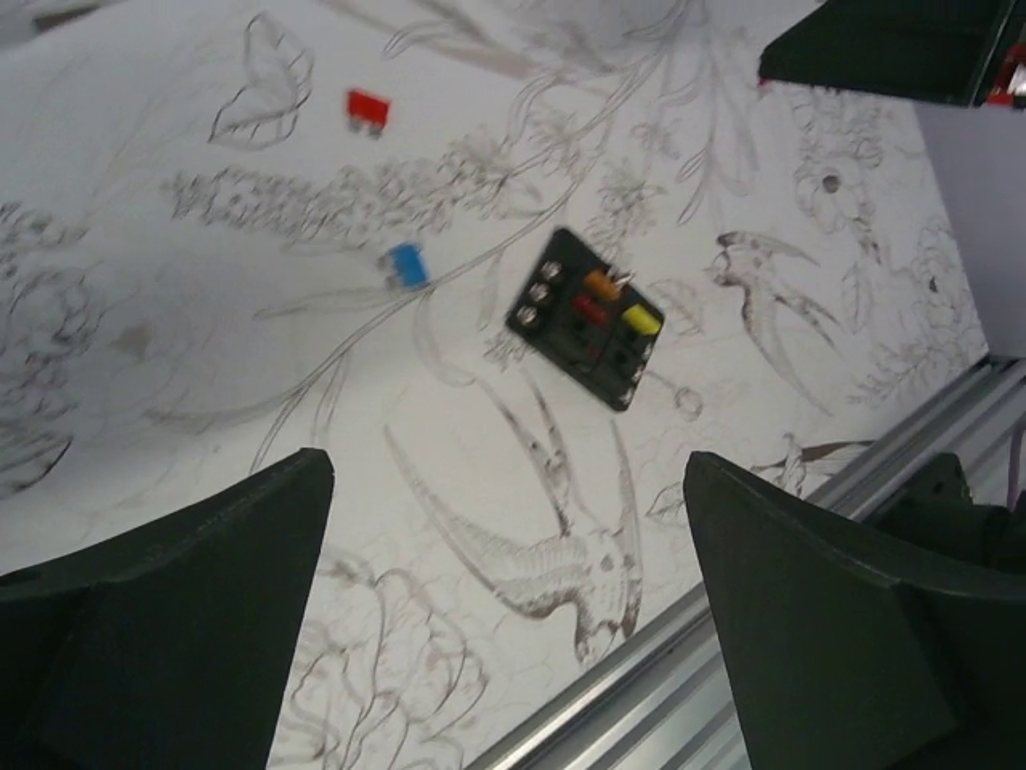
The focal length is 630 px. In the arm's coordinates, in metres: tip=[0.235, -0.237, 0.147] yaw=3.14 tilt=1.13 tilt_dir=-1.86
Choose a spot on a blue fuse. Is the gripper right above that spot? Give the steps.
Blue fuse: at (407, 263)
Going straight down, the gripper lands at: (336, 478)
Gap right in the image ≈ 0.028 m
Gap up in the image ≈ 0.100 m
Image right, in the arm's axes = (cos(yaw), sin(yaw)) = (cos(3.14), sin(3.14)) = (-1.000, 0.002)
Image up, in the arm's axes = (-sin(yaw), cos(yaw)) = (-0.002, -1.000)
Move = gap right × image right + gap up × image up = 0.028 × (-1.000, 0.002) + 0.100 × (-0.002, -1.000) = (-0.028, -0.100) m
Target = tip + move = (0.235, -0.237) + (-0.028, -0.100) = (0.207, -0.337) m
Length of the move = √((-0.028)² + (-0.100)²) = 0.104 m
Lined up (within 0.02 m)? 0.104 ≥ 0.02, so no
